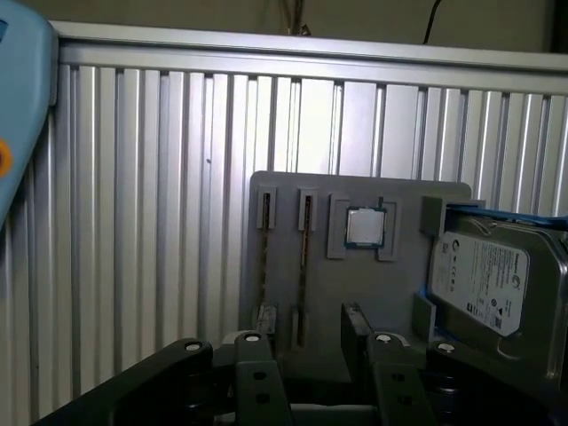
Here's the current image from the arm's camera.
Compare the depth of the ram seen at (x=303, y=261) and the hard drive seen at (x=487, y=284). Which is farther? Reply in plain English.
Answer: Out of the ram seen at (x=303, y=261) and the hard drive seen at (x=487, y=284), the one further from the camera is the ram.
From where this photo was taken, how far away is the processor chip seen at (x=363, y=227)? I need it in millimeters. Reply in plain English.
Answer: The processor chip seen at (x=363, y=227) lies at roughly 314mm from the camera.
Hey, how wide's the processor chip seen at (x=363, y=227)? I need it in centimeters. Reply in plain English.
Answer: The estimated width of the processor chip seen at (x=363, y=227) is 3.3cm.
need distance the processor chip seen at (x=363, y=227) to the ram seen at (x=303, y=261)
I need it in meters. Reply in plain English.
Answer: The processor chip seen at (x=363, y=227) and the ram seen at (x=303, y=261) sit about 0.061m from each other.
